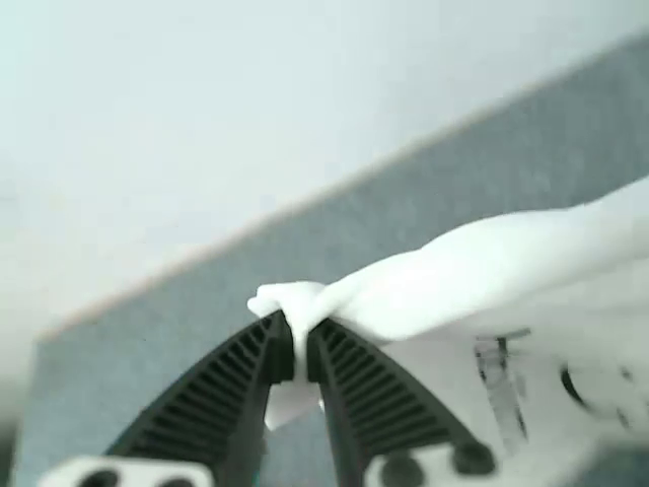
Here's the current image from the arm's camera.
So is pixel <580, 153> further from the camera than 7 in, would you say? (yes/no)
yes
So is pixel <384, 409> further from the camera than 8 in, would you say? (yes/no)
no
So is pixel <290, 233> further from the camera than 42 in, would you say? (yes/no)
no
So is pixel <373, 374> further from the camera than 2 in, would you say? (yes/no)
yes
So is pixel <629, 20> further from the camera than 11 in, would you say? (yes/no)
yes
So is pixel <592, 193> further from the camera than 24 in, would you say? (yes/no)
no
